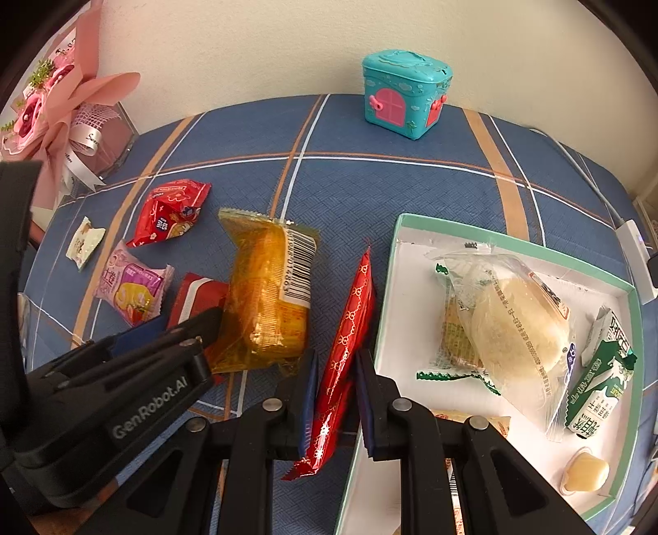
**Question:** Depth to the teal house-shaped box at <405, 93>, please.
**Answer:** approximately 17.6 cm

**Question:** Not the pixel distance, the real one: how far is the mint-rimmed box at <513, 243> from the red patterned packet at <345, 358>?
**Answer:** approximately 14.5 cm

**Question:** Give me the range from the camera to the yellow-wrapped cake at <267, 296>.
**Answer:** approximately 12.7 cm

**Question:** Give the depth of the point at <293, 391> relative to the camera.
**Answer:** approximately 8.8 cm

